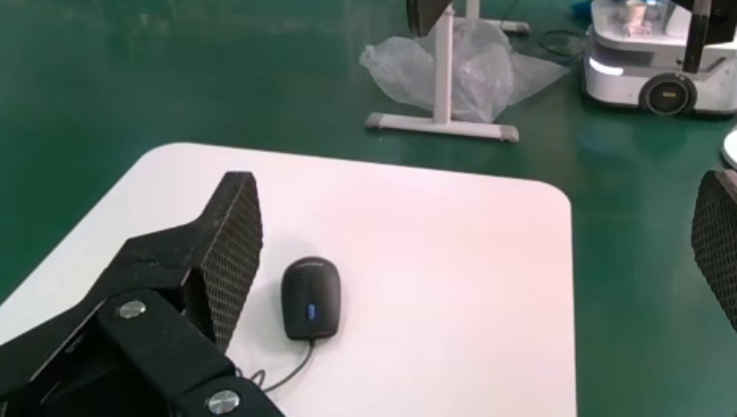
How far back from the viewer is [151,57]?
2910 millimetres

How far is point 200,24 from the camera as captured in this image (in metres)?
3.147

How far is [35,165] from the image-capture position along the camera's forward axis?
2.309 metres

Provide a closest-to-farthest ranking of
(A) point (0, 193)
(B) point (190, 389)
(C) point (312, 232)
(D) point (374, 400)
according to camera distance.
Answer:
(B) point (190, 389) → (D) point (374, 400) → (C) point (312, 232) → (A) point (0, 193)

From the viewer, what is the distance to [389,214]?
83.6 cm

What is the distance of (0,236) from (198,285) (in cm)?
214.6

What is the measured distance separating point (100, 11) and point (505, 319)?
3109 mm

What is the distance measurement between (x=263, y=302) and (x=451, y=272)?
20.0 cm

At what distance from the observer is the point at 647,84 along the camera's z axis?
223.0 centimetres

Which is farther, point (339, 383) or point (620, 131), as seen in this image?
point (620, 131)

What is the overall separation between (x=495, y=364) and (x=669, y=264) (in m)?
1.244

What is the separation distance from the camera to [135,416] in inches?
4.52

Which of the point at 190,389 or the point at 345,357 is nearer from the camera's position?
the point at 190,389

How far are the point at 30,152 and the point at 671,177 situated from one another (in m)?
2.055

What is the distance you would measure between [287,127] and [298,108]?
126 mm

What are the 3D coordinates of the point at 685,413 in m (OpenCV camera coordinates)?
(0.646, 0.417, 1.376)

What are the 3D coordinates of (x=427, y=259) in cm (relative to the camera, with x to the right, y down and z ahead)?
(6.8, 5.6, 77.1)

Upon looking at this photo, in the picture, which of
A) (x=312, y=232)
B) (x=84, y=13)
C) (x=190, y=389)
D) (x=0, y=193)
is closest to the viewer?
(x=190, y=389)

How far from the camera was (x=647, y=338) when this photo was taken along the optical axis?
152.6cm

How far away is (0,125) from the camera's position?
250.1 centimetres

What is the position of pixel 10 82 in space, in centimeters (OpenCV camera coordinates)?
(-136.6, -48.9, 274.7)

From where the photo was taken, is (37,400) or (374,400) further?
(374,400)

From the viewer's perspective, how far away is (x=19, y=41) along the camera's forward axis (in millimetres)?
3030
